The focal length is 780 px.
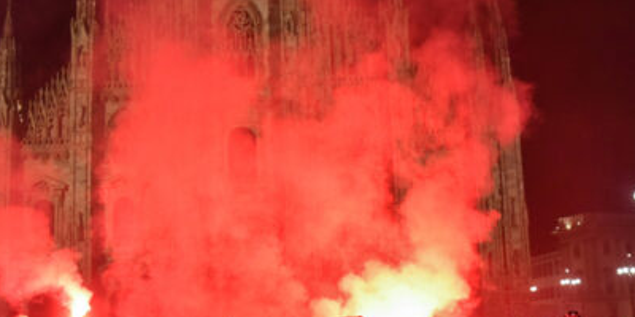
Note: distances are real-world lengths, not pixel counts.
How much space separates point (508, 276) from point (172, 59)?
16687 millimetres

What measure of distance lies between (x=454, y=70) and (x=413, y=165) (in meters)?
5.96

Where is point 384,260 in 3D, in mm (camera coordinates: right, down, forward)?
(2556, 3896, 29812)

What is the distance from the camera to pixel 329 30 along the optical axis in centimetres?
3316

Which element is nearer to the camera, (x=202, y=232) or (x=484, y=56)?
(x=202, y=232)

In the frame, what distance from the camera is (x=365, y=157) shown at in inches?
1266

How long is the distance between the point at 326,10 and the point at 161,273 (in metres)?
12.9

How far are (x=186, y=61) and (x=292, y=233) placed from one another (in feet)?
27.1

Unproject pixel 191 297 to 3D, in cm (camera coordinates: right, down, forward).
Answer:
(-475, 521, 2921)

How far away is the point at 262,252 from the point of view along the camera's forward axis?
30532 millimetres

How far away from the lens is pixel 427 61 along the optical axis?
35.0 m

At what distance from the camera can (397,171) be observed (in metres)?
32.0

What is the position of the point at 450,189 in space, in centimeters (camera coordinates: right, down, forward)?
(589, 138, 3500)

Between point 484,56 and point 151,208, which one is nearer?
point 151,208

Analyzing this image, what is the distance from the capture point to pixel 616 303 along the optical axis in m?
66.4

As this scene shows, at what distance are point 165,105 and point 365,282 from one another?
10799 millimetres

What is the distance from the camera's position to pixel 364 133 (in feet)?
107

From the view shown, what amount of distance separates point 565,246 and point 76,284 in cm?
5210

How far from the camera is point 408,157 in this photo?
32365 millimetres

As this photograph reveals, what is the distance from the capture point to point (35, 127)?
32651 millimetres
